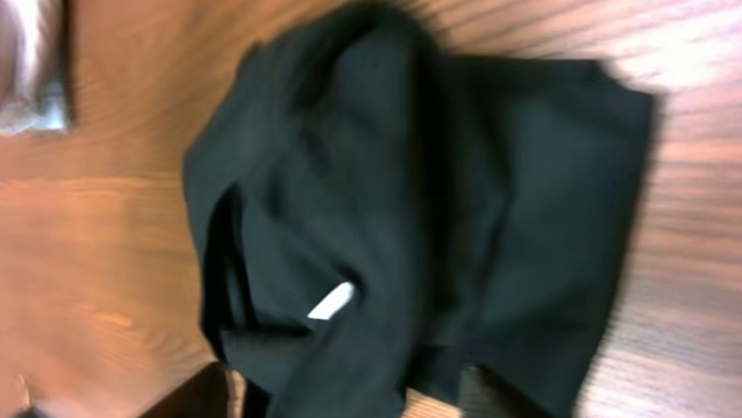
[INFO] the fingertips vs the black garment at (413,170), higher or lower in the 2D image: lower
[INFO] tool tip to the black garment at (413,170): 0.129 m
